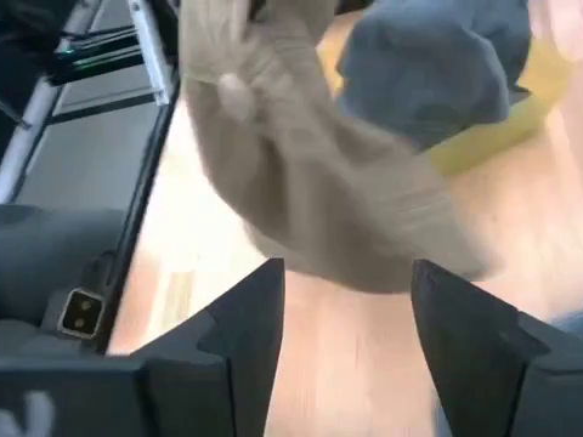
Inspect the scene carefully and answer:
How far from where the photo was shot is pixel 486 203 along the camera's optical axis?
36.0cm

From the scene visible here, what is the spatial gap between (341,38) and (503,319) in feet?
1.707

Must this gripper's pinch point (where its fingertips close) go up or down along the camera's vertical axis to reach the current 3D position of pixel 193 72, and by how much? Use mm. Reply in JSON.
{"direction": "up", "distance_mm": 72}

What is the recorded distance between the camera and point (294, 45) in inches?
5.32

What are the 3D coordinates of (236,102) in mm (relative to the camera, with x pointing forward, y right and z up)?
(140, -19, 41)

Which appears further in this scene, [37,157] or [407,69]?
[37,157]

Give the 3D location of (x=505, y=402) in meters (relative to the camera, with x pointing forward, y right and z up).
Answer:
(0.062, 0.035, -0.030)

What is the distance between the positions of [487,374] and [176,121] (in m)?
0.568

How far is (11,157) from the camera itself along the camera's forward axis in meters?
1.922

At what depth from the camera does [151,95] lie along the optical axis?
0.614 m

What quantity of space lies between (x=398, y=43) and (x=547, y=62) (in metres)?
0.146

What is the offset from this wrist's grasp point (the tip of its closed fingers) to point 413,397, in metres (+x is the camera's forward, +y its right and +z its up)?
(0.199, 0.081, -0.124)

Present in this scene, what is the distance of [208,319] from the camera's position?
7.1cm

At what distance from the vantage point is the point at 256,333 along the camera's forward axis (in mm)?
74

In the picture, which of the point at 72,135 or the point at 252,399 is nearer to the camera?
the point at 252,399

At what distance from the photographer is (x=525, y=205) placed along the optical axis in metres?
0.346

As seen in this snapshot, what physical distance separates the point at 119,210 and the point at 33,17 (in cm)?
38.3

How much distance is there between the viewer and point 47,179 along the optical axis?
1.826m

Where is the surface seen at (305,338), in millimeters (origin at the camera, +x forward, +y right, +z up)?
(361, 13, -109)

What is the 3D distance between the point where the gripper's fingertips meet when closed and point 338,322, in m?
0.262

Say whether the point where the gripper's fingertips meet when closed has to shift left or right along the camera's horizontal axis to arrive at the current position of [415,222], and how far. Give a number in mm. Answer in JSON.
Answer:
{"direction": "right", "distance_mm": 29}

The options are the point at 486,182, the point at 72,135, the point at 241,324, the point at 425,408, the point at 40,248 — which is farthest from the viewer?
the point at 72,135

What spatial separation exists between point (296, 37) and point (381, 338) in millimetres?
272

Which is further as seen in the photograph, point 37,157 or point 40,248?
point 37,157

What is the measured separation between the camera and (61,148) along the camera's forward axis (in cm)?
190.4

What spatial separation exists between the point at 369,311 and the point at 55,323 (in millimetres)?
304

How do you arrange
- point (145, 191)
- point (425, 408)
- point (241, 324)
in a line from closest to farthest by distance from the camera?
point (241, 324) → point (425, 408) → point (145, 191)
